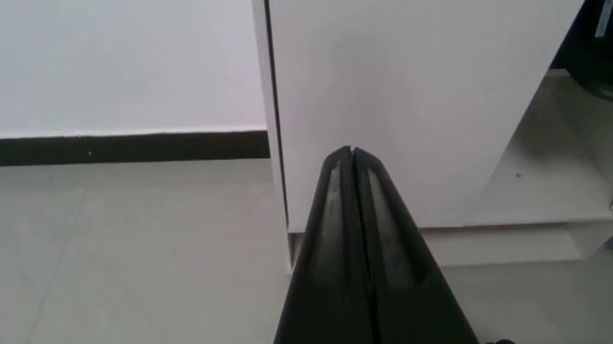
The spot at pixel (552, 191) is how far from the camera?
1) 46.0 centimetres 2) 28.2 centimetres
1
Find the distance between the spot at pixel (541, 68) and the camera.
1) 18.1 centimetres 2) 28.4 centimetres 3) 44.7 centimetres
2
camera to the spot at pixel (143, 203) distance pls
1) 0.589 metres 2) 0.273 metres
1
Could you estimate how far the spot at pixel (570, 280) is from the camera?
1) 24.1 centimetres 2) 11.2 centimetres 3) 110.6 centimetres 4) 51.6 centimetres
4
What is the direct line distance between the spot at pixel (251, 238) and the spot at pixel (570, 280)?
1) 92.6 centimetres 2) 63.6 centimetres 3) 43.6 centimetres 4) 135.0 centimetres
3
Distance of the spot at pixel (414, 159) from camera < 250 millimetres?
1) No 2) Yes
1
